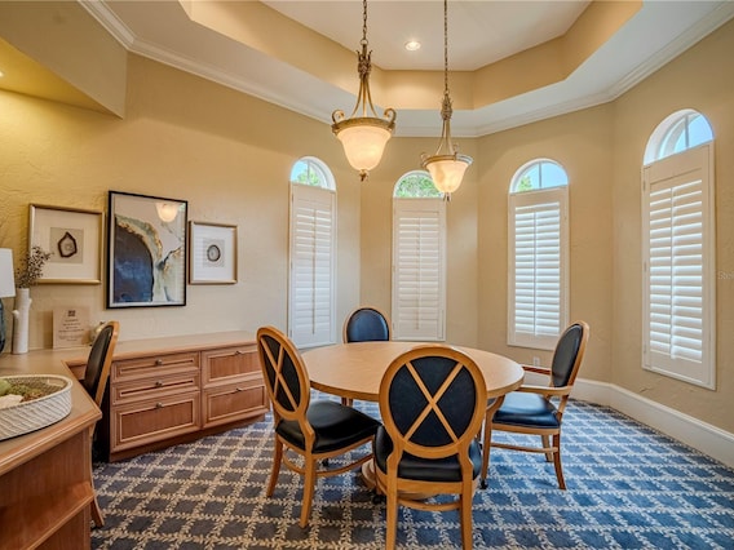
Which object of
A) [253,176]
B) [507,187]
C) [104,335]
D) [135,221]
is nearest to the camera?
[104,335]

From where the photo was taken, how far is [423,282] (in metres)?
4.89

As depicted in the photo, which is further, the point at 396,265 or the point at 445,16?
the point at 396,265

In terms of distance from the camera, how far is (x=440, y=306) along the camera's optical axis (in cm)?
488

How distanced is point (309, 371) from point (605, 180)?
3.74 m

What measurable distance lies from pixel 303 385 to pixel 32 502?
3.68 feet

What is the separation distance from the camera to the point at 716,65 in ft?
9.61

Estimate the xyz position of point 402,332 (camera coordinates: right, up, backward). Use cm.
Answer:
(45, -74, -489)

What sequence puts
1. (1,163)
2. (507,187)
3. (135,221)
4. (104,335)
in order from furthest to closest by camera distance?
(507,187) > (135,221) > (1,163) > (104,335)

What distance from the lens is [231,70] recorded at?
352cm

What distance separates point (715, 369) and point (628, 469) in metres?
1.02

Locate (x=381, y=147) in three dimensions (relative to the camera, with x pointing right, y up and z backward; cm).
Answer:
(9, 83, -245)

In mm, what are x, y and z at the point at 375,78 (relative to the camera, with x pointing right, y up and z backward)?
(88, 2219, -4251)

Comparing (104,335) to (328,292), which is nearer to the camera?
(104,335)

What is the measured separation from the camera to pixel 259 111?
3.85 metres

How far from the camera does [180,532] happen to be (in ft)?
6.31

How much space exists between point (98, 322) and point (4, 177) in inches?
46.8

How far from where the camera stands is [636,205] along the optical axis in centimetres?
376

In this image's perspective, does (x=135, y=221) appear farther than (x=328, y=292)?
No

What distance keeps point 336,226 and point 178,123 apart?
77.7 inches

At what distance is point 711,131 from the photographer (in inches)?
118

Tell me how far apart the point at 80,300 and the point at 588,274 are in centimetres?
481

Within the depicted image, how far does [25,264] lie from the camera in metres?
2.58
